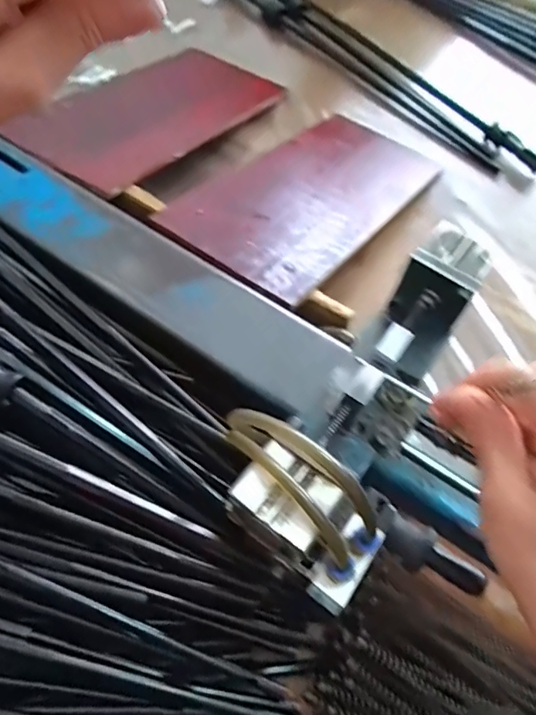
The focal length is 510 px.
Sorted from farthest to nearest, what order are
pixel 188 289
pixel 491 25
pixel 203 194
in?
pixel 491 25, pixel 203 194, pixel 188 289

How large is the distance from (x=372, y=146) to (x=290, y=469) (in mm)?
512

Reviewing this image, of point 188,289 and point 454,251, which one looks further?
point 188,289

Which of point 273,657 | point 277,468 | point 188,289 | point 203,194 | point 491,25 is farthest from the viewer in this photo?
point 491,25

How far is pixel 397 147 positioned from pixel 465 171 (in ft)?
0.316

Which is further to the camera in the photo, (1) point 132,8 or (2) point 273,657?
(2) point 273,657

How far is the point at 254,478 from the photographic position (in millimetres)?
288

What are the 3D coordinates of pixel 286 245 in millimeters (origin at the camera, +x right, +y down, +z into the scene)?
(18, -110, 507)

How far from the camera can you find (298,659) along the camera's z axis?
364 millimetres

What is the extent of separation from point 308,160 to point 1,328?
396 mm

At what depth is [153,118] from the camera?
0.636m

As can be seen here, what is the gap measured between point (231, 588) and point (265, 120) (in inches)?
23.01

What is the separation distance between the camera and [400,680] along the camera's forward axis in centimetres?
34.1

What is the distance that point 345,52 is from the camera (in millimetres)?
767

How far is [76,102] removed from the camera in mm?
594

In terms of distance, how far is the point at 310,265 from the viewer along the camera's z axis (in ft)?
1.595

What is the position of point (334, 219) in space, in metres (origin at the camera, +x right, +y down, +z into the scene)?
(0.070, -0.145, 0.542)

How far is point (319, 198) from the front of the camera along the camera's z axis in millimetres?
561

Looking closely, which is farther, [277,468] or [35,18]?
[277,468]

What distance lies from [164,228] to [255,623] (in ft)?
1.126

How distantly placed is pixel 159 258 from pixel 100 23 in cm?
27.2

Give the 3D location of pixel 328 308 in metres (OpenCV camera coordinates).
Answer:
(0.055, -0.044, 0.464)

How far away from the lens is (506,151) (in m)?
0.683
